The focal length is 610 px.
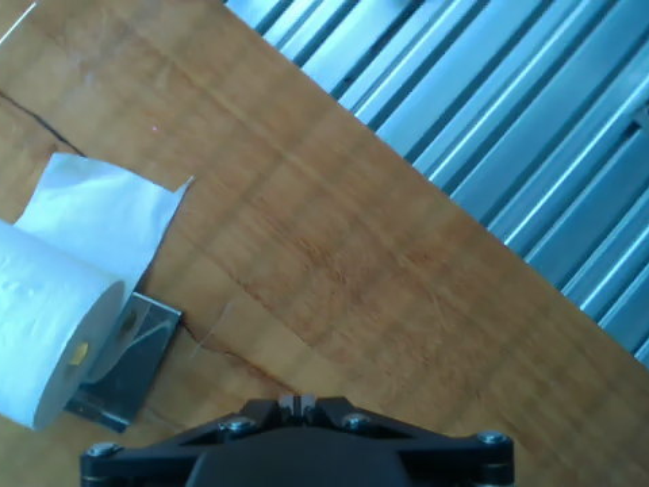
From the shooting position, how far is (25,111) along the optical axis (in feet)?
1.574

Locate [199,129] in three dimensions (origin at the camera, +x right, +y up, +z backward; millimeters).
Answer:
(-100, 92, -487)

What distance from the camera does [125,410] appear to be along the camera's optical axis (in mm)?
469

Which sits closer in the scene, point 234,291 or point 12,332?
point 12,332

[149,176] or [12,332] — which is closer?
[12,332]

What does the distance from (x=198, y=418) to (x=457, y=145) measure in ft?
0.990

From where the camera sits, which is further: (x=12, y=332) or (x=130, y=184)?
(x=130, y=184)

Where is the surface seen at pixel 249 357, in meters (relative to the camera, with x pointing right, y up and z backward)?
(-0.060, -0.091, -0.483)

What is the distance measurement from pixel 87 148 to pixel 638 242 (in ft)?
1.481

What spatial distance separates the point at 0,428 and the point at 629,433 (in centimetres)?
49.5

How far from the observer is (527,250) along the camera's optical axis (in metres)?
0.501

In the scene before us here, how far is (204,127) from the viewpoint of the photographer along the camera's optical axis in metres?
0.487

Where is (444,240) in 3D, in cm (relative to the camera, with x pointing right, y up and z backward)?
(9.6, 0.3, -49.5)

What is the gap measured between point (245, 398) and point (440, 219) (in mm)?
211

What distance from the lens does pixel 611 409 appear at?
19.55 inches

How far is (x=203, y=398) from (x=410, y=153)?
25.6 cm

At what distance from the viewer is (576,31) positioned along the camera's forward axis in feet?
1.672

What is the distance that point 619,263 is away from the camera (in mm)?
505

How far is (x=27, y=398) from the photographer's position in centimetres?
36.7

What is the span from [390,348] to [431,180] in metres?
0.139

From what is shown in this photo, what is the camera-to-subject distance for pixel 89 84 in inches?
19.03
